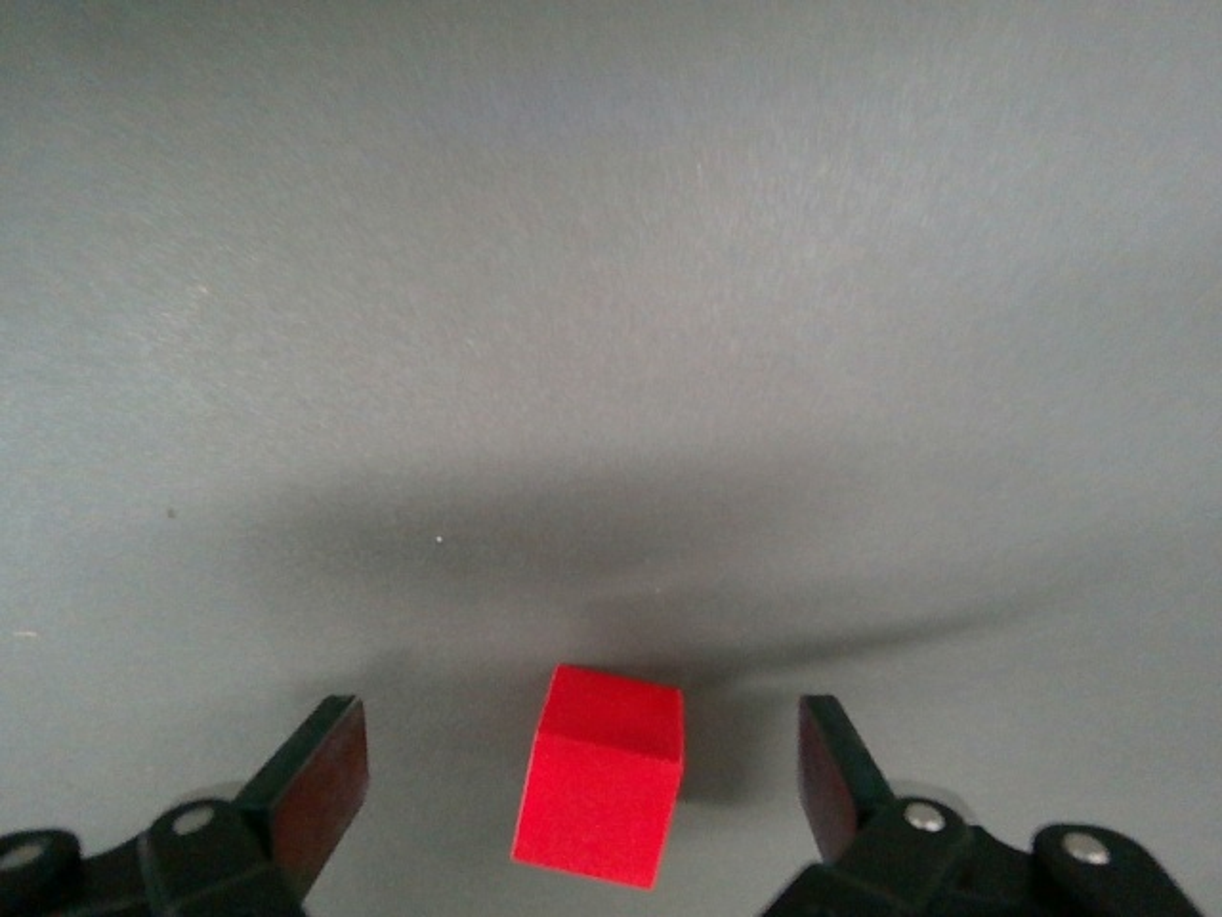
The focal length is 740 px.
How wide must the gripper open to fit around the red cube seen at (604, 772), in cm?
3.2 cm

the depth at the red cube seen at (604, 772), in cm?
16.0 cm

